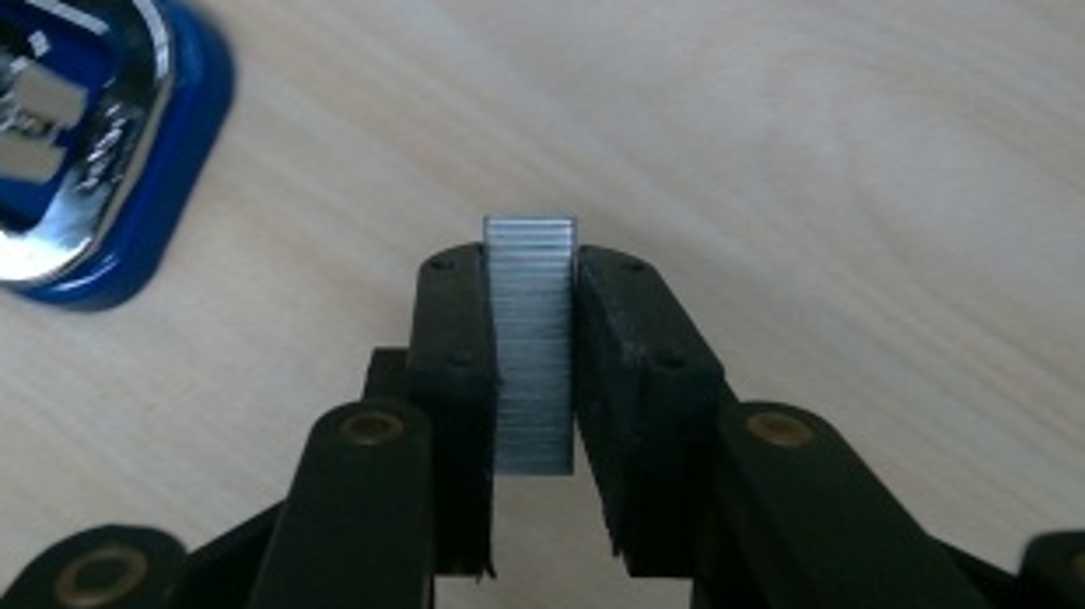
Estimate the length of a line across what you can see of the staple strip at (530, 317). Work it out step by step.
Real size ~ 3.3 cm
Opposite edges: (530, 218), (530, 474)
Size in the image = 474 - 218 = 256 px
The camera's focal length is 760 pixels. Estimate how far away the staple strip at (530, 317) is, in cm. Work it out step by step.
Distance from the camera = focal length * real size / size in the image = 760 * 3.3 / 256 = 9.8 cm
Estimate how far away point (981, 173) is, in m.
0.128
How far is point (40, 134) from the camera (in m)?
0.117
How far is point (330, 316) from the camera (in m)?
0.132
